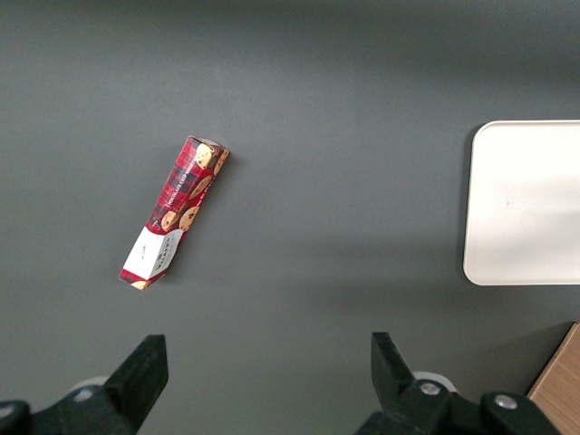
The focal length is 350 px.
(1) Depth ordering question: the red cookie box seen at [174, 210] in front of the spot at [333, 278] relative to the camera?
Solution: Yes
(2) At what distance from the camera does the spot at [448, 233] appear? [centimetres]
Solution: Estimated at 55.0 centimetres.
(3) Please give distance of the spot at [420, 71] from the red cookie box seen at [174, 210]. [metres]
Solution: I'd say 0.400 metres.
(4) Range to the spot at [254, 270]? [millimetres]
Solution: About 556 millimetres from the camera.
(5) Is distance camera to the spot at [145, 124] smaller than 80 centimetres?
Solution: Yes
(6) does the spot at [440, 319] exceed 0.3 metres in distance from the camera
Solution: Yes
